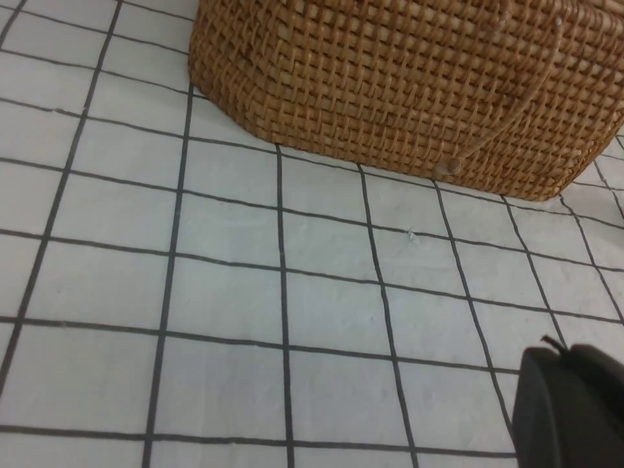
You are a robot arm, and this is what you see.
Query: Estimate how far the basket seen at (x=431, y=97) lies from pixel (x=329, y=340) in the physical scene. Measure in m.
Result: The distance is about 0.135 meters.
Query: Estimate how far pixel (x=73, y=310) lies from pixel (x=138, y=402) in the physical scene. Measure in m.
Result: The distance is about 0.043 meters.
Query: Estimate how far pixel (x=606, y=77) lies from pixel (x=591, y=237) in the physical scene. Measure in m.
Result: The distance is about 0.112 meters.
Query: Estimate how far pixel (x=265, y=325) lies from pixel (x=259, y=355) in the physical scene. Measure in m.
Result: The distance is about 0.015 meters.
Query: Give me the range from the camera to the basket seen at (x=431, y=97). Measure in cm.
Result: 29.4 centimeters or so.
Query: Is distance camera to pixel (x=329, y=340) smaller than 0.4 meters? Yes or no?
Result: Yes.
